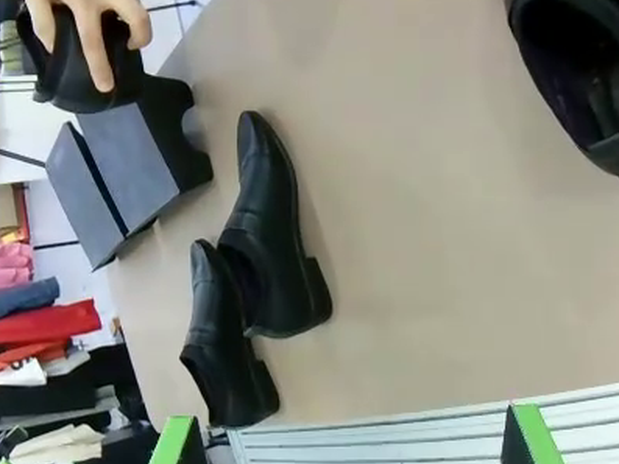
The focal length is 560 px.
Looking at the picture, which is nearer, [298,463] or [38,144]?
[298,463]

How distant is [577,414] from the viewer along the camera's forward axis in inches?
21.68

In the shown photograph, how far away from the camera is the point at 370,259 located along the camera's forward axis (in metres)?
0.584

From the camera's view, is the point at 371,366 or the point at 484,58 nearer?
the point at 484,58

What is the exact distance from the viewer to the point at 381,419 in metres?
0.802

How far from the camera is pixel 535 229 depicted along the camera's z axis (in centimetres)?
43.4

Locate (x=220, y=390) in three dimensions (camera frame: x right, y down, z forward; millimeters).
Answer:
(-108, 189, 658)

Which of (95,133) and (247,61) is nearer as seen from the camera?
(247,61)

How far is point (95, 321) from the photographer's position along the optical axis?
87.07 inches

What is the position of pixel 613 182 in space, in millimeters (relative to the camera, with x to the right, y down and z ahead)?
(223, -39, 376)

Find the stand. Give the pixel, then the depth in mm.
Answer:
(127, 165), 848 mm

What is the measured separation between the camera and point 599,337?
1.304 ft

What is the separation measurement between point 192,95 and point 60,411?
1.644 metres

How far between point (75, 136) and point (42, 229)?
5.516 m

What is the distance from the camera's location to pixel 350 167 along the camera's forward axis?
0.591 metres

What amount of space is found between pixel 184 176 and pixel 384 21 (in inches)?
14.71

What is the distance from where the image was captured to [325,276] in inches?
25.35

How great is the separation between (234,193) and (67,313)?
5.503ft
